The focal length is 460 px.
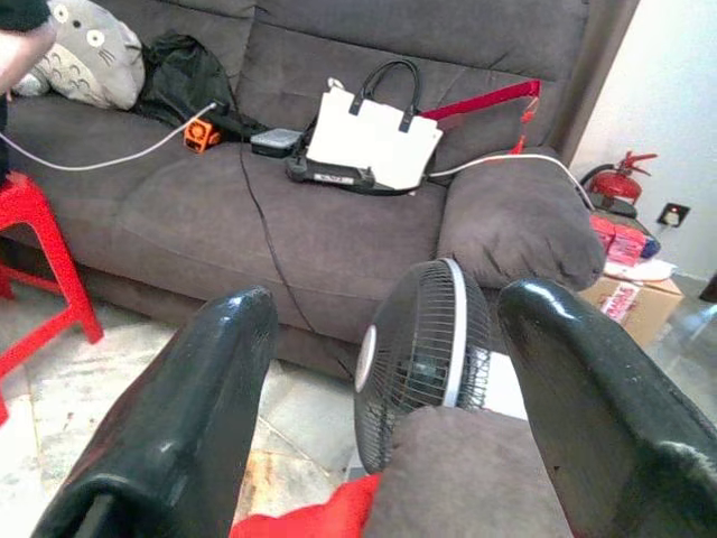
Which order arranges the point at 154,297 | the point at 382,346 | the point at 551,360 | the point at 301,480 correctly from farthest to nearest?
the point at 154,297
the point at 301,480
the point at 382,346
the point at 551,360

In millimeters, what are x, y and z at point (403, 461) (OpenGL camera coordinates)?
(39, -164, -376)

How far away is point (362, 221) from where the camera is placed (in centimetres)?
91.0

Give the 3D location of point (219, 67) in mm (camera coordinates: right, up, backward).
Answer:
(-377, 540, -1213)

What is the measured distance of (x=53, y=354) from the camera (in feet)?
3.441

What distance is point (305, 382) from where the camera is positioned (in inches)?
43.17

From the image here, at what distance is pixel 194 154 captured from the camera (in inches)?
42.84

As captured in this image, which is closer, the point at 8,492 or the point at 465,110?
the point at 8,492

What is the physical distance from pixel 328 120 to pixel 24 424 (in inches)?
35.93

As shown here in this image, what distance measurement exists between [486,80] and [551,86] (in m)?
0.161

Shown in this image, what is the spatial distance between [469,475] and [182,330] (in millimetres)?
333

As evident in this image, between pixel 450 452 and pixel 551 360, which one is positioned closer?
pixel 551 360

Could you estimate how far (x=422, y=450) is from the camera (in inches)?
14.80

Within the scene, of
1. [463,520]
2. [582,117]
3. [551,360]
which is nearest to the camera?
[551,360]

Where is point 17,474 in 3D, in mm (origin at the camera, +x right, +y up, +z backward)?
(-627, -383, -827)

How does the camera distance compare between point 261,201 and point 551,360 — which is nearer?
point 551,360

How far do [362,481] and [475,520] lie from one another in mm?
161

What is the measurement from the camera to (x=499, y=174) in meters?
0.965

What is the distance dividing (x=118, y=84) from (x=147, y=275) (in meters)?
0.530

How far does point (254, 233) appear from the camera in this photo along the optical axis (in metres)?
0.884

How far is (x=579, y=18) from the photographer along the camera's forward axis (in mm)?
1069

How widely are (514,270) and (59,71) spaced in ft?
3.891

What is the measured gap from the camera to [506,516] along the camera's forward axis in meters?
0.325
